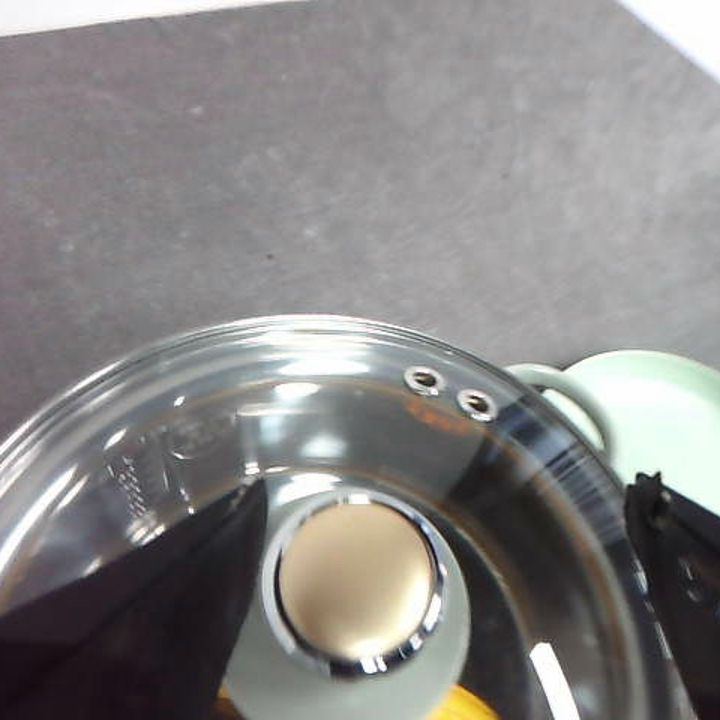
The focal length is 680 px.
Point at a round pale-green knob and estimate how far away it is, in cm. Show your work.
Pixel: (356, 582)
Edge pixels: (299, 638), (413, 523)
Apparent size = sqrt((413 - 299)^2 + (638 - 523)^2) = 162 px
Real size: about 4.0 cm
Distance from the camera = focal length * real size / apparent size = 680 * 4.0 / 162 = 16.8 cm
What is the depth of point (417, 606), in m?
0.171
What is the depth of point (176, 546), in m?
0.100
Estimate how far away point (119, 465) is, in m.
0.251
